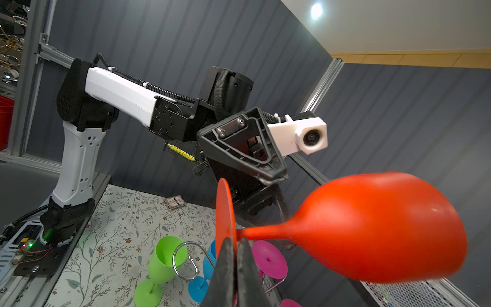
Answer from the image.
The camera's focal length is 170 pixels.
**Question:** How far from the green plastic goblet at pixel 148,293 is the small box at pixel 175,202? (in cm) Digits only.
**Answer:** 36.3

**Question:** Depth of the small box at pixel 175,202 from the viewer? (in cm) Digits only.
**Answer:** 81.0

